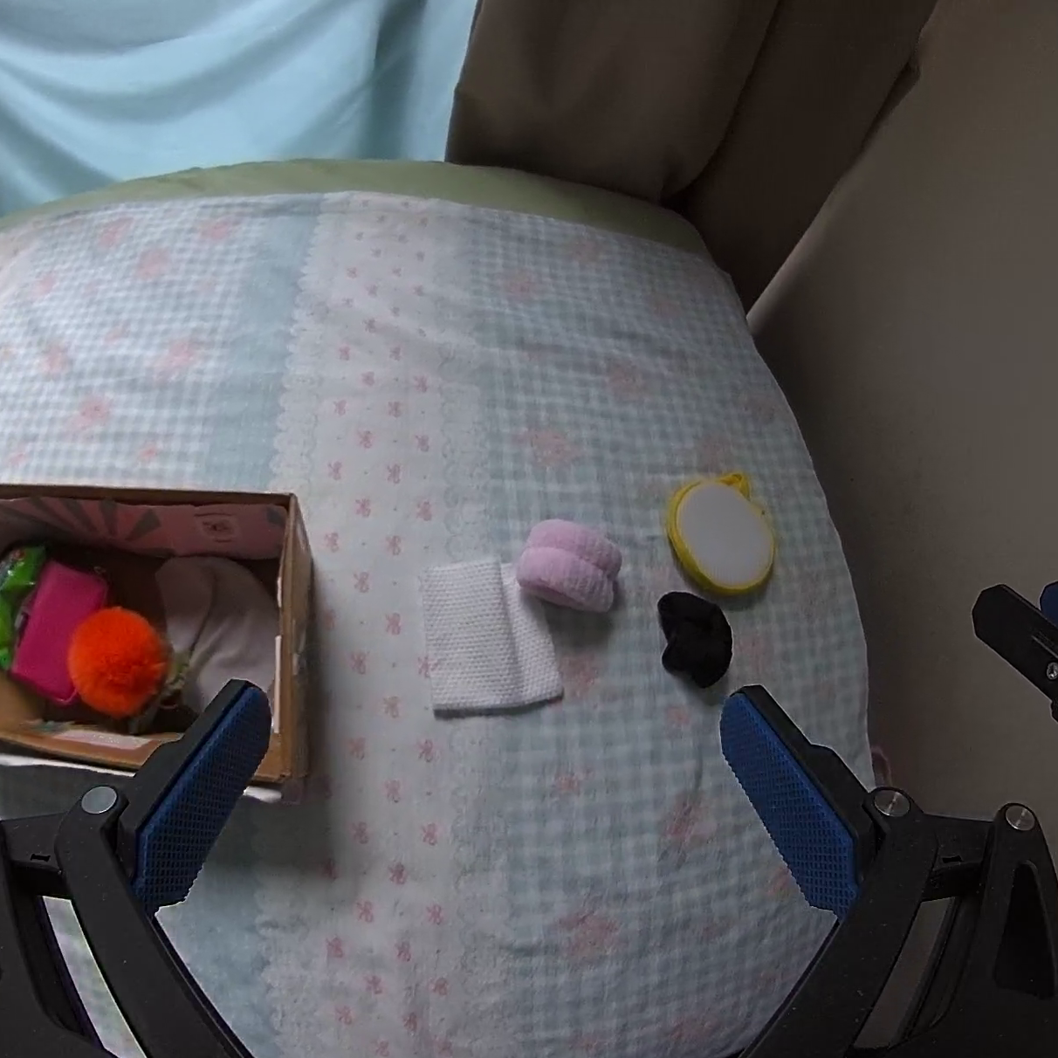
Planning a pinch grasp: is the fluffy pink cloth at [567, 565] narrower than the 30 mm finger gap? No.
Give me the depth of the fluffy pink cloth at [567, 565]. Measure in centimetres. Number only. 37
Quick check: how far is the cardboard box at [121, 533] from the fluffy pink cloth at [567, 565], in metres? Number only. 0.32
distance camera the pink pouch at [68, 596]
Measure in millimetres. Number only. 288
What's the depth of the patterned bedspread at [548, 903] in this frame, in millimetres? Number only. 312
